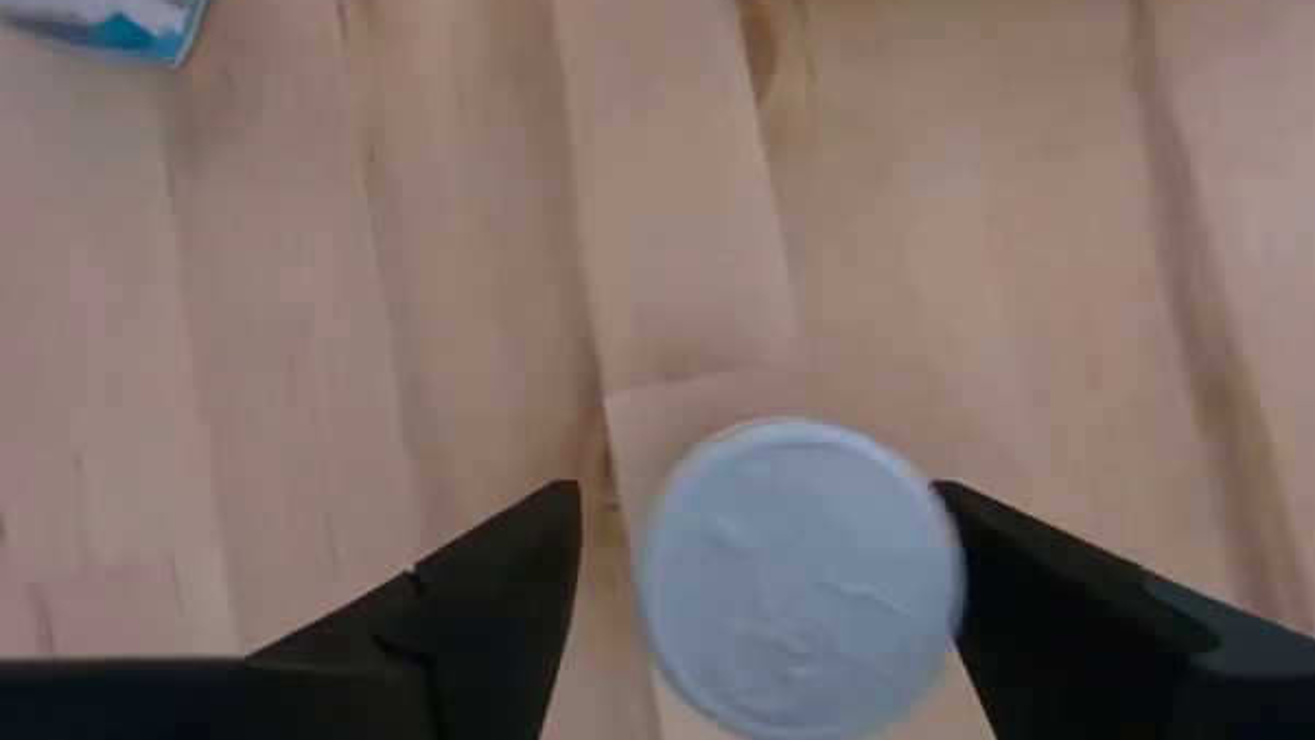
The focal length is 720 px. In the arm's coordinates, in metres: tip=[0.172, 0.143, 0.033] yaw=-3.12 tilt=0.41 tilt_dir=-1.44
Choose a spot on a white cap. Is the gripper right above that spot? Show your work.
White cap: pixel (799, 570)
Spot straight below the gripper: (764, 510)
Error right in the picture ≈ 0.002 m
Error up in the picture ≈ -0.004 m
Picture right, in the arm's axes = (cos(yaw), sin(yaw)) = (cos(-3.12), sin(-3.12)) = (-1.000, -0.022)
Picture up, in the arm's axes = (-sin(yaw), cos(yaw)) = (0.022, -1.000)
Move = error right × picture right + error up × picture up = 0.002 × (-1.000, -0.022) + (-0.004) × (0.022, -1.000) = (-0.002, 0.004) m
Target = tip + move = (0.172, 0.143) + (-0.002, 0.004) = (0.170, 0.147) m
Length of the move = √((-0.002)² + 0.004²) = 0.004 m
Lined up (within 0.02 m)? 0.004 < 0.02, so yes
